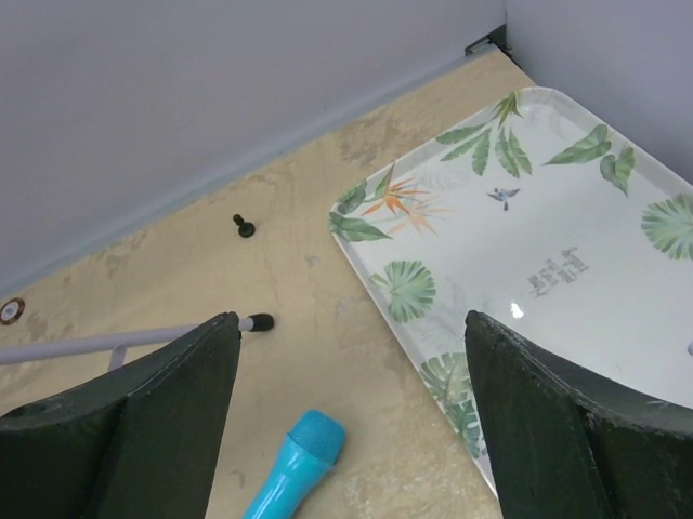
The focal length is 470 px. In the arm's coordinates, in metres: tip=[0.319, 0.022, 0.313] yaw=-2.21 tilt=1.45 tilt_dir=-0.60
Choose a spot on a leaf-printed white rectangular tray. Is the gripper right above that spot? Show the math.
Leaf-printed white rectangular tray: at (528, 224)
Going straight down, the gripper lands at: (458, 503)
Gap right in the image ≈ 0.106 m
Gap up in the image ≈ 0.246 m
Image right, in the arm's axes = (cos(yaw), sin(yaw)) = (cos(-2.21), sin(-2.21)) = (-0.597, -0.803)
Image up, in the arm's axes = (-sin(yaw), cos(yaw)) = (0.803, -0.597)
Move = gap right × image right + gap up × image up = 0.106 × (-0.597, -0.803) + 0.246 × (0.803, -0.597) = (0.134, -0.232) m
New position = tip + move = (0.319, 0.022) + (0.134, -0.232) = (0.453, -0.210) m
Distance to move = √(0.134² + (-0.232)²) = 0.268 m
Lined up (within 0.02 m)? 0.268 ≥ 0.02, so no
